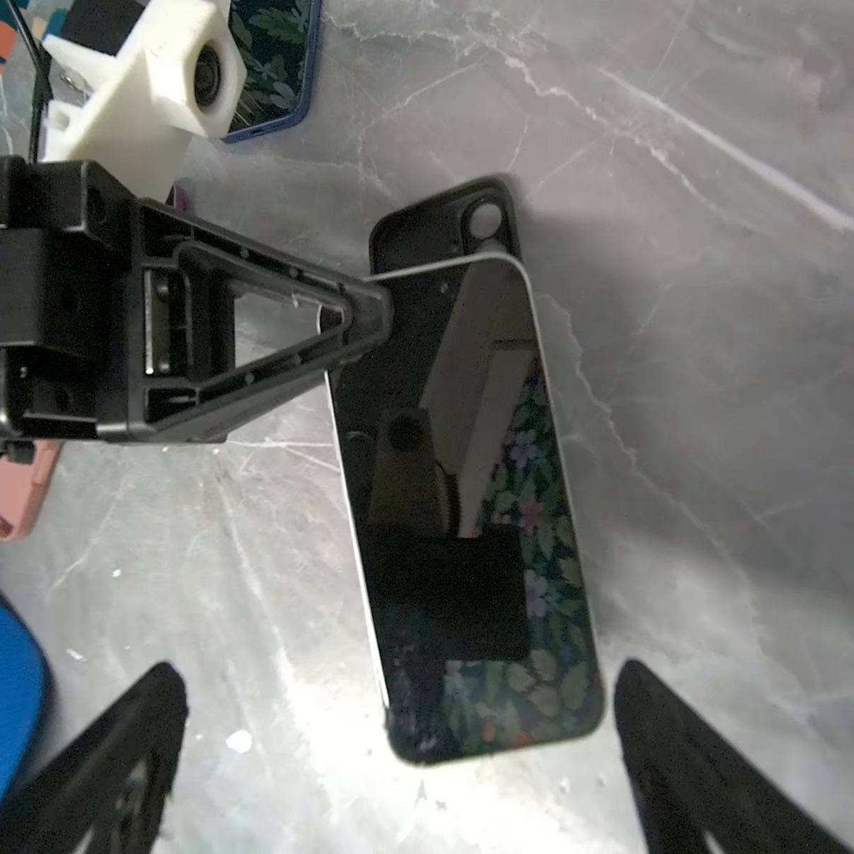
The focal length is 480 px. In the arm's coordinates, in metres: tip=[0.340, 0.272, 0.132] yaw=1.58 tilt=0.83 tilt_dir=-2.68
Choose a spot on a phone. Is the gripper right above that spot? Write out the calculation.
Phone: pixel (526, 689)
Where the gripper would land: (499, 619)
Gap right in the picture ≈ 0.008 m
Gap up in the picture ≈ -0.023 m
Picture right, in the arm's axes = (cos(yaw), sin(yaw)) = (cos(1.58), sin(1.58)) = (-0.009, 1.000)
Picture up, in the arm's axes = (-sin(yaw), cos(yaw)) = (-1.000, -0.009)
Move = gap right * picture right + gap up * picture up = 0.008 * (-0.009, 1.000) + (-0.023) * (-1.000, -0.009) = (0.023, 0.008) m
Goal = tip + move = (0.340, 0.272) + (0.023, 0.008) = (0.363, 0.280) m
Distance to move = sqrt(0.023^2 + 0.008^2) = 0.024 m
Lined up (within 0.02 m)? 0.024 >= 0.02, so no
